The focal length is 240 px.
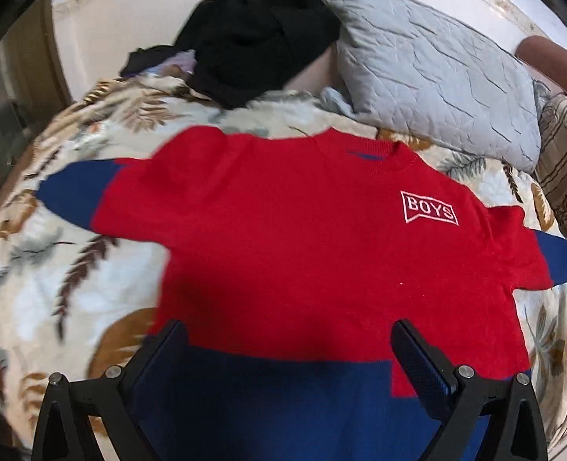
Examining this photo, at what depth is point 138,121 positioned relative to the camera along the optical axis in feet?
1.190

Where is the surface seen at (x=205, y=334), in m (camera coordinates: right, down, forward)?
(-0.061, 0.079, 0.166)

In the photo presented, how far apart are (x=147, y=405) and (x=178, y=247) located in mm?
166

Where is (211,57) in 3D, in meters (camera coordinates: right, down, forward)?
(-0.152, -0.370, 0.392)

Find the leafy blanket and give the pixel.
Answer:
[55, 296]

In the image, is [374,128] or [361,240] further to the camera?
[374,128]

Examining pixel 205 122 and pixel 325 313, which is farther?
pixel 205 122

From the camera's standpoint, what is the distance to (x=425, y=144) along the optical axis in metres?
0.363

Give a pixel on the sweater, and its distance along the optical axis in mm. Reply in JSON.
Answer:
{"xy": [308, 257], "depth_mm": 213}

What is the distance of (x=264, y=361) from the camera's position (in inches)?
6.17

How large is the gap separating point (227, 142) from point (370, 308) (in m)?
0.250

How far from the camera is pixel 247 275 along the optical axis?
19.8cm

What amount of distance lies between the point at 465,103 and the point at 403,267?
37.7 cm

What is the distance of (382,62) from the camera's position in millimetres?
304

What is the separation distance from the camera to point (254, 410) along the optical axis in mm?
133

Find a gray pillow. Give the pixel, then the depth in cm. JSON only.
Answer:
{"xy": [436, 73], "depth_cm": 30.2}

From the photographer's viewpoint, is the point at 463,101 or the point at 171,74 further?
the point at 171,74

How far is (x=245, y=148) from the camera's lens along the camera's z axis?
11.39 inches

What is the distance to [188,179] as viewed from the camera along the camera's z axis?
0.244m

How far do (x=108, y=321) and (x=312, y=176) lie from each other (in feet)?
0.873
